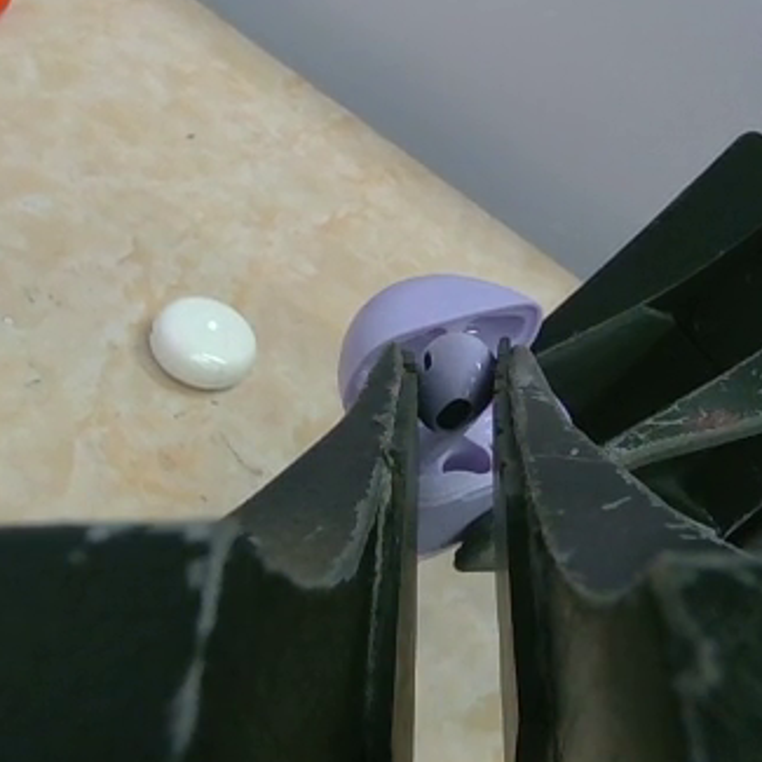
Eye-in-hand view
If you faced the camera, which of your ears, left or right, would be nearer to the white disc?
right
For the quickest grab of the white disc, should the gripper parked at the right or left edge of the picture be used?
left
